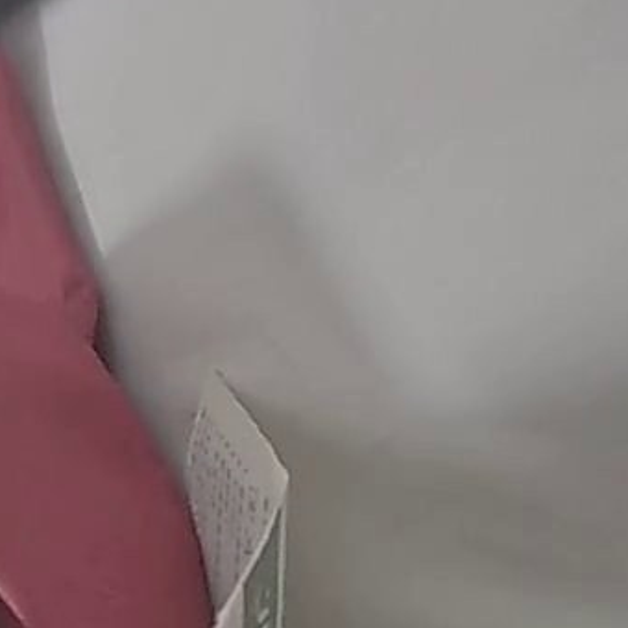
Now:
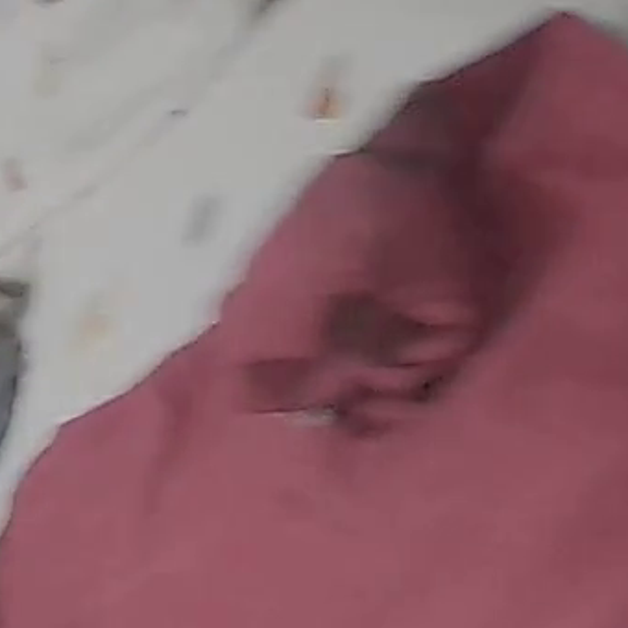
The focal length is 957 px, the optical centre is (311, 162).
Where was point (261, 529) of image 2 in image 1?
out of view
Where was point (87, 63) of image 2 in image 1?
out of view
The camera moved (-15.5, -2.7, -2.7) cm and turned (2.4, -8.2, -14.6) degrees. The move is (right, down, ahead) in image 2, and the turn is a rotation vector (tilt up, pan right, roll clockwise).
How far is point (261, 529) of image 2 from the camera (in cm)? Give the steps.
Same point in image 1: out of view, so can't triangulate
Depth by eye ≈ 41.5 cm
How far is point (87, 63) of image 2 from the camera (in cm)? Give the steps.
Same point in image 1: out of view, so can't triangulate
Depth by eye ≈ 79.9 cm
